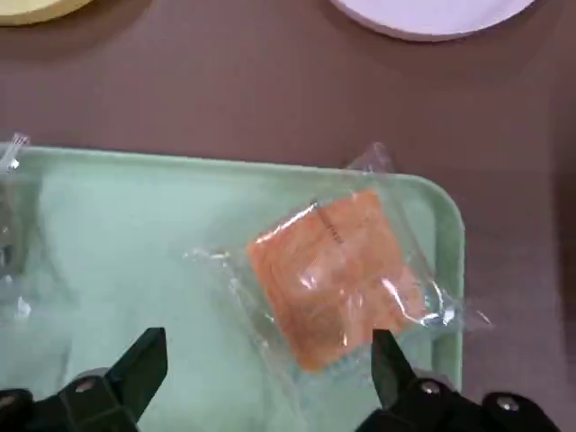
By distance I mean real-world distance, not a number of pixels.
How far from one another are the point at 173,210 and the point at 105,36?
13.1 centimetres

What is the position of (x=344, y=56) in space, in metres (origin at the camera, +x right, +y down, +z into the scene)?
(0.037, -0.111, 0.234)

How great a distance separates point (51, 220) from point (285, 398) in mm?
182

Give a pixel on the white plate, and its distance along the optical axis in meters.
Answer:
(433, 13), 0.227 meters

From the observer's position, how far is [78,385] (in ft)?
0.31

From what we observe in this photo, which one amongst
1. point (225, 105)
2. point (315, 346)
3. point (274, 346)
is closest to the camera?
point (315, 346)

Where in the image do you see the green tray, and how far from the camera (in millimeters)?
[135,234], 218 millimeters

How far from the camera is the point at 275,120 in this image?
0.23 meters

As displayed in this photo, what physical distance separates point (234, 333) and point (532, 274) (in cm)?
18.8

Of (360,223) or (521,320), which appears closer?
(360,223)

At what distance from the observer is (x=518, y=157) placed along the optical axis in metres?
0.23

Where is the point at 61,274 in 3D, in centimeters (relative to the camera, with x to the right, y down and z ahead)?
(-14.1, 3.3, 21.5)

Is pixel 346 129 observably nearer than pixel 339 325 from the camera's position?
No

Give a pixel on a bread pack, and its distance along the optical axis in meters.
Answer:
(337, 270), 0.174 meters

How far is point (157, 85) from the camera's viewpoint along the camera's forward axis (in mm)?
232

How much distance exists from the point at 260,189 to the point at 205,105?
0.07 m

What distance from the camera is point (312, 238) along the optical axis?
178mm

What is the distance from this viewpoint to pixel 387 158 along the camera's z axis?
0.738ft

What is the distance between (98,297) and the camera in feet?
0.70

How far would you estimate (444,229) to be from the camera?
0.21 m
